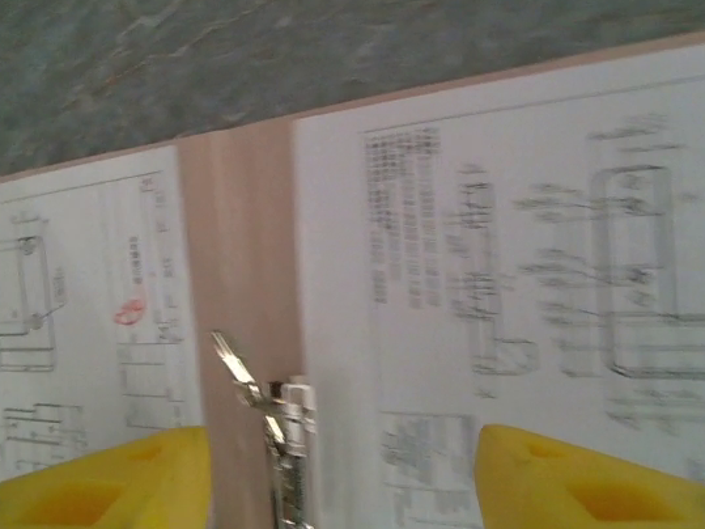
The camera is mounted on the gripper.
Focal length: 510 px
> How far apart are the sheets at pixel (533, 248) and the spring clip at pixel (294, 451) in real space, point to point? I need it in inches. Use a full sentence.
A string stretched from the sheets at pixel (533, 248) to the spring clip at pixel (294, 451) would measure 4.9 in.
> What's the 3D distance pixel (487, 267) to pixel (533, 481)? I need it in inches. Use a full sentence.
Pixel (487, 267) and pixel (533, 481) are 4.5 in apart.
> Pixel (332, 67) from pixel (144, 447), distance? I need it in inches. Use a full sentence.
The distance from pixel (332, 67) to pixel (144, 447) is 6.3 in.
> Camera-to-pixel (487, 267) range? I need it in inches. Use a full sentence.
In camera coordinates, pixel (487, 267) has a depth of 7.0 in.
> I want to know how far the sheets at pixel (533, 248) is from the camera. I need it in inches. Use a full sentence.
In camera coordinates, the sheets at pixel (533, 248) have a depth of 6.8 in.
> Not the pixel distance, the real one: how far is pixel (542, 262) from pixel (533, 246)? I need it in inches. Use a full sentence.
The segment joining pixel (542, 262) and pixel (533, 246) has a length of 0.2 in.
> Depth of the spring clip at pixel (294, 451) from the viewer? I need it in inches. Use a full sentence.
The picture puts the spring clip at pixel (294, 451) at a depth of 8.3 in.
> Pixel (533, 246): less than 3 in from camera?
No.
